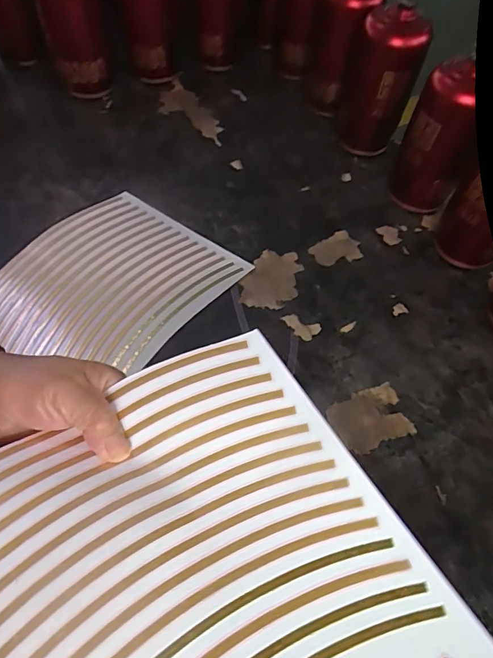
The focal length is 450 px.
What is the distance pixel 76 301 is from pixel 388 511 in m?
0.382

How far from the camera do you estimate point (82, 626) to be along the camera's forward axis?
22.7 centimetres

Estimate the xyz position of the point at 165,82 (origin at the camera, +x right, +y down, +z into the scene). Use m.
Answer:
(-0.124, -0.378, 0.696)

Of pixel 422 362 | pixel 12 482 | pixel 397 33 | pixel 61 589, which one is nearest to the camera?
pixel 61 589

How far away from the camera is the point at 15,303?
19.37 inches

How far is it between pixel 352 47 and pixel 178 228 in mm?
340

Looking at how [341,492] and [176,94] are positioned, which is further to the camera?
[176,94]

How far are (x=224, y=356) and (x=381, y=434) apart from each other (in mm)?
217

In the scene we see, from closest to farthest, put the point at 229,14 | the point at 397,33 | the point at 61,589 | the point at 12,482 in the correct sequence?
the point at 61,589 < the point at 12,482 < the point at 397,33 < the point at 229,14

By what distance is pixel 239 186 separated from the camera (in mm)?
599

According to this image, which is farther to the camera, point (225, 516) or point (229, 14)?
point (229, 14)

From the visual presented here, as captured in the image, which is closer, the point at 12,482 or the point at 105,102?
the point at 12,482

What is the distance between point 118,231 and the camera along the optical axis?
0.541 meters

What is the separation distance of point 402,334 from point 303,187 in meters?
0.240

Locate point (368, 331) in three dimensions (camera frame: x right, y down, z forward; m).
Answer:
(0.133, 0.002, 0.498)

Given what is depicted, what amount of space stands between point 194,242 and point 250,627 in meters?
0.402

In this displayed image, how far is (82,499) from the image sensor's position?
26.6 cm

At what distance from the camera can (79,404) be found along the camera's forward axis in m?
0.276

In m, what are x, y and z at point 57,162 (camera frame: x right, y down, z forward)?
(-0.253, -0.224, 0.609)

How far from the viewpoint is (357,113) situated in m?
0.619

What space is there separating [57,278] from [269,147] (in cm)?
34.7

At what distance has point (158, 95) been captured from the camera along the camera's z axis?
0.690 m

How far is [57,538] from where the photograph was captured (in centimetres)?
24.9
